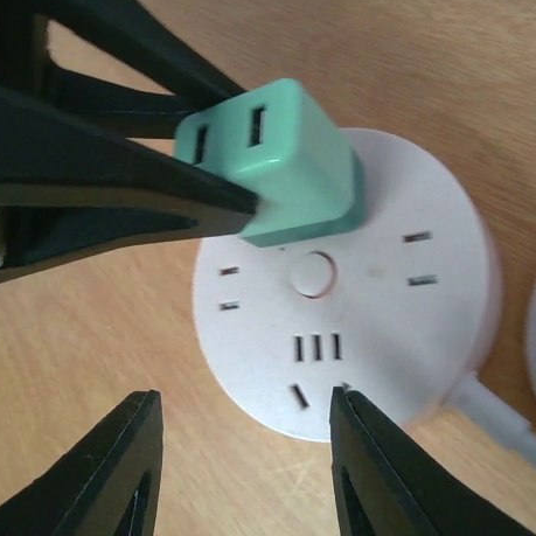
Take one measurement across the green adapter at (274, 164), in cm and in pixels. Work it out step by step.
True size ≈ 4.9 cm
Edge pixels: (223, 102), (332, 234)
Apparent size = √((332 - 223)² + (234 - 102)²) = 171 px
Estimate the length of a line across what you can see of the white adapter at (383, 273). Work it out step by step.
True size ≈ 9.3 cm
Edge pixels: (230, 395), (472, 204)
Apparent size = √((472 - 230)² + (395 - 204)²) = 308 px
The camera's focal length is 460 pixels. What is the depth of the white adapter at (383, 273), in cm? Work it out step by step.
Depth = focal length × true size / apparent size = 460 × 9.3 / 308 = 13.9 cm
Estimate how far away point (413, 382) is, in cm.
11.9
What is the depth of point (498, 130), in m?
0.151
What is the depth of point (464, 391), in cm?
12.2
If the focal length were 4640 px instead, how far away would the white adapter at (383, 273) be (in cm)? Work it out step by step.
Depth = focal length × true size / apparent size = 4640 × 9.3 / 308 = 140.1 cm
